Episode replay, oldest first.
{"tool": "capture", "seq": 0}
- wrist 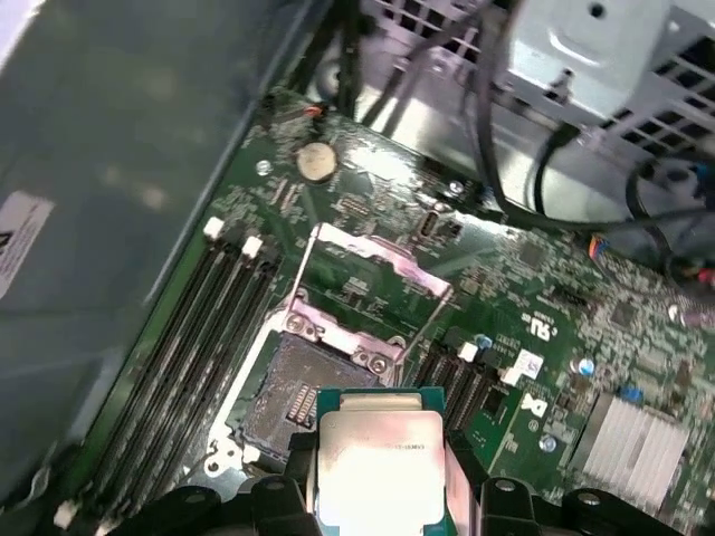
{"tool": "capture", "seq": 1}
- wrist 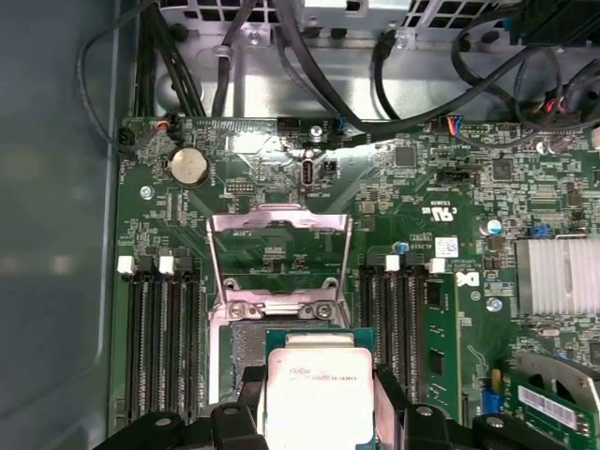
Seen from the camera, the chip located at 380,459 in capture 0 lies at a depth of 148 mm.
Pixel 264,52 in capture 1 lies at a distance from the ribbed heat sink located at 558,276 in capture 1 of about 215 mm.
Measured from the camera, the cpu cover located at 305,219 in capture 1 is 208 mm away.
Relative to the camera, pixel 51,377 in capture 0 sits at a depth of 168 mm.
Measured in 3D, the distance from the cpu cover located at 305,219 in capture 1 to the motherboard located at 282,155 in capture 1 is 39 mm.
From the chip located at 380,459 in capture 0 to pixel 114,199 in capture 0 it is 127 mm.
